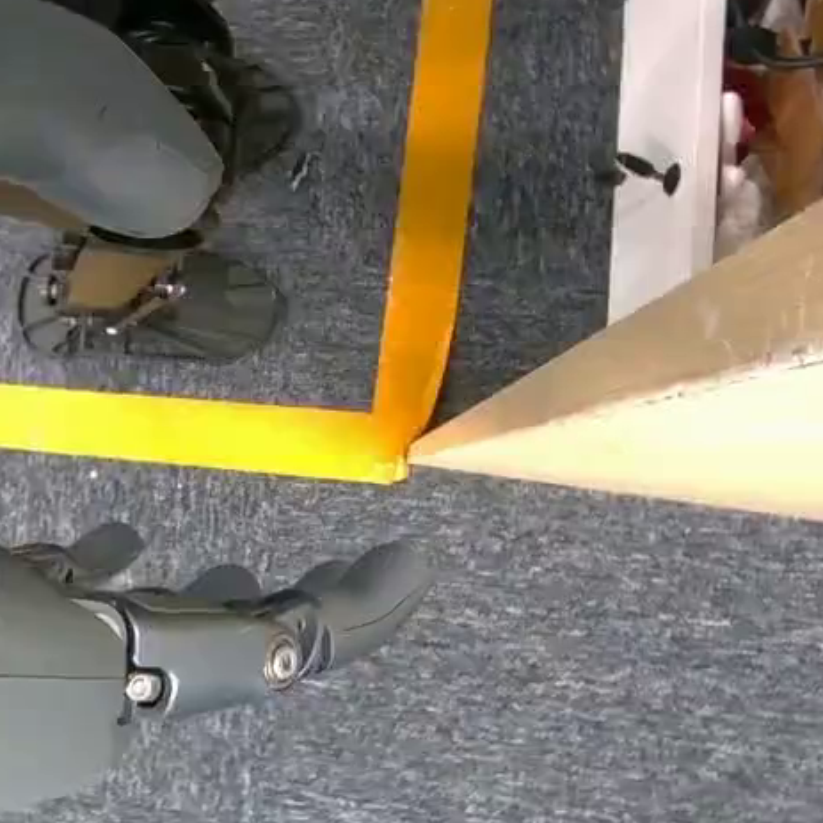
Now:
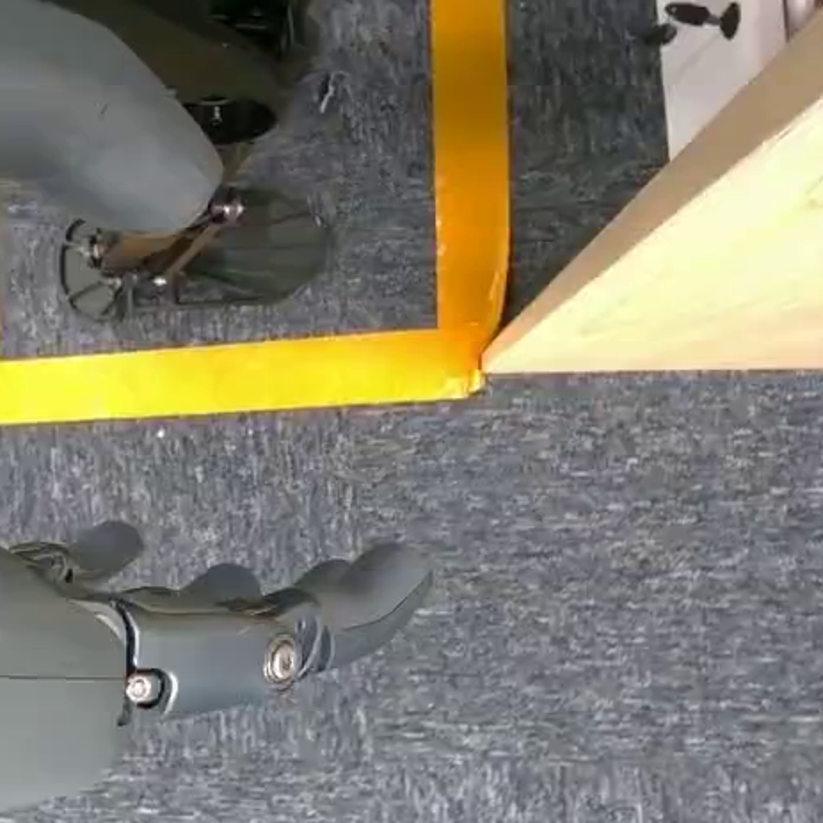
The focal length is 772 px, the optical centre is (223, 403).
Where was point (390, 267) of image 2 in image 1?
[336, 348]
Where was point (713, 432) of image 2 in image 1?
[614, 553]
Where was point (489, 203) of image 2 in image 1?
[438, 302]
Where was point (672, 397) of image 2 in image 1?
[580, 513]
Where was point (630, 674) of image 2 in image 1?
[505, 772]
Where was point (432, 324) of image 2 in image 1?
[368, 408]
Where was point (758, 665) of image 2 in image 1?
[624, 780]
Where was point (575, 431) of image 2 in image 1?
[486, 531]
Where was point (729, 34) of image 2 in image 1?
[670, 191]
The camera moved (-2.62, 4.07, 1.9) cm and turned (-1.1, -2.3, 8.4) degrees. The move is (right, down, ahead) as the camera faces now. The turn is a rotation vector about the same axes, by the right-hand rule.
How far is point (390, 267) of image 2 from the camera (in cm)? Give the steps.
In image 1: (336, 348)
Lens distortion: small
With the camera's turn undone = (336, 348) rotated by (1.1, 2.3, -8.4) degrees = (358, 314)
Parallax in y = 314 - 267 = 47 px
Pixels from centre = 314 - 403 = -89 px
Depth = (focal length × move down - pixels from centre × move ahead) / parallax = (772 × 4.07 - (-89) × 1.9) / 47 = (3142.04 - (-169.1)) / 47 = 3311.14 / 47 = 70.4 cm
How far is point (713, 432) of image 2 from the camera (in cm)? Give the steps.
In image 1: (614, 553)
Lens distortion: small
With the camera's turn undone = (614, 553) rotated by (1.1, 2.3, -8.4) degrees = (670, 479)
Parallax in y = 479 - 432 = 47 px
Pixels from centre = 479 - 403 = 76 px
Depth = (focal length × move down - pixels from centre × move ahead) / parallax = (772 × 4.07 - 76 × 1.9) / 47 = (3142.04 - 144.4) / 47 = 2997.64 / 47 = 63.8 cm
